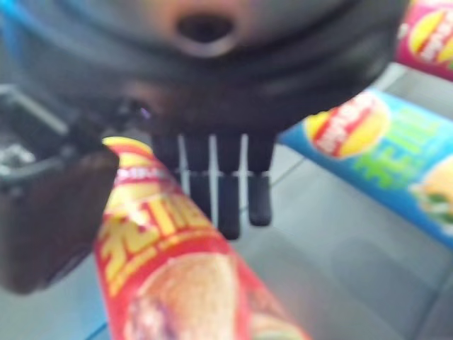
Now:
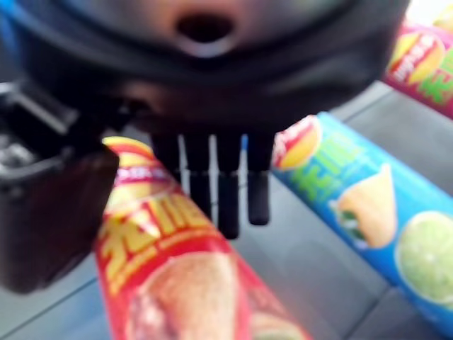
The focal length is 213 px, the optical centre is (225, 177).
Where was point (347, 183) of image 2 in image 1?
[431, 162]
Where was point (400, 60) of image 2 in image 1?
[427, 40]
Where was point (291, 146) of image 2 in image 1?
[353, 129]
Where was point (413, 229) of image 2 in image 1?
out of view
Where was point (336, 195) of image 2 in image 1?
[418, 177]
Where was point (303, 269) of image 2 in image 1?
[355, 268]
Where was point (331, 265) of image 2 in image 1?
[384, 260]
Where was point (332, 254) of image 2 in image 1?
[382, 248]
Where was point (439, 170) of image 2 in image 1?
out of view
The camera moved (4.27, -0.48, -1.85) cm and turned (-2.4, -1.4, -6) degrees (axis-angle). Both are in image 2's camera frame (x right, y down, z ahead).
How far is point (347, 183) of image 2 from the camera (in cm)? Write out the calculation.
In image 1: (431, 162)
Lens distortion: small
Without the rotation = (431, 162) rotated by (2.4, 1.4, 6) degrees = (443, 175)
Disparity in x = 443 - 347 = 96 px
Pixels from centre = 443 - 225 = 218 px
Depth = (focal length * move right - pixels from centre * move ahead) / disparity = (213 * 4.27 - 218 * (-1.85)) / 96 = (909.51 - (-403.3)) / 96 = 1312.81 / 96 = 13.7 cm
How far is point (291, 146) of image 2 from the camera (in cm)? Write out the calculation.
In image 1: (353, 129)
Lens distortion: small
Without the rotation = (353, 129) rotated by (2.4, 1.4, 6) degrees = (366, 133)
Disparity in x = 366 - 291 = 75 px
Pixels from centre = 366 - 225 = 141 px
Depth = (focal length * move right - pixels from centre * move ahead) / disparity = (213 * 4.27 - 141 * (-1.85)) / 75 = (909.51 - (-260.85)) / 75 = 1170.36 / 75 = 15.6 cm
